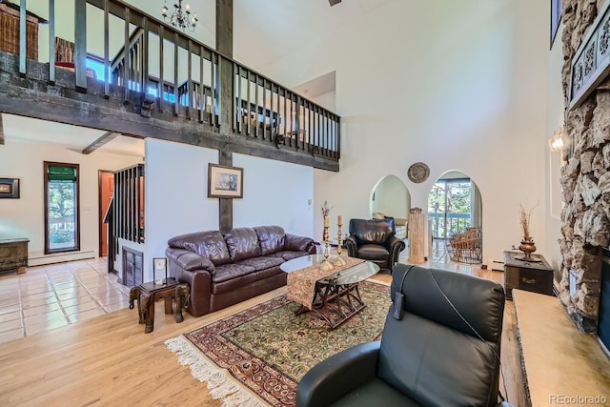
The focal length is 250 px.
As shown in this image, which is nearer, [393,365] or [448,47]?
[393,365]

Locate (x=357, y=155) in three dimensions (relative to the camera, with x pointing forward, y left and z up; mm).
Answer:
(6555, -1369, 1233)

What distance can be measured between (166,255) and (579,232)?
417 centimetres

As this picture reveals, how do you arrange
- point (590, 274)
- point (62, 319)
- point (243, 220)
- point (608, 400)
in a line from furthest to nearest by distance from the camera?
point (243, 220)
point (62, 319)
point (590, 274)
point (608, 400)

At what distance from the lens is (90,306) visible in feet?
10.8

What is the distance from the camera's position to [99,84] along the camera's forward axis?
271 centimetres

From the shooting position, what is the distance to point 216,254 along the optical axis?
366 cm

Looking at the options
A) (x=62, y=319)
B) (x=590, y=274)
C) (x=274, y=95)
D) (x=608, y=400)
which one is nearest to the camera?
(x=608, y=400)

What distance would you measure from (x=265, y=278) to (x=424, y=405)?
267cm

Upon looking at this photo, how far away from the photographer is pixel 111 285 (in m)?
4.07

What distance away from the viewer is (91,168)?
587 cm

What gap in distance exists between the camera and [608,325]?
1384 mm

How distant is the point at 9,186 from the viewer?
16.2ft

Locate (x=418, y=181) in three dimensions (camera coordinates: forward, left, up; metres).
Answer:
(5.66, -2.55, 0.49)

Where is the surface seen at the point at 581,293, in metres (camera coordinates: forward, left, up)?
(1.62, -1.77, -0.57)

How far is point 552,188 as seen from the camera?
3.67 m

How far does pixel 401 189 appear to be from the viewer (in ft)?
28.2

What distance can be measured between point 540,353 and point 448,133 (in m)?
4.83

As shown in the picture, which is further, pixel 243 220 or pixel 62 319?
pixel 243 220

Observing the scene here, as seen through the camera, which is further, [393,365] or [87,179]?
[87,179]

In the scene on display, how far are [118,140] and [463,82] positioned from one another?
257 inches

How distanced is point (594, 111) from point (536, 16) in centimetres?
457

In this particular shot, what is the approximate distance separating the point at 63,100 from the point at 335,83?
256 inches
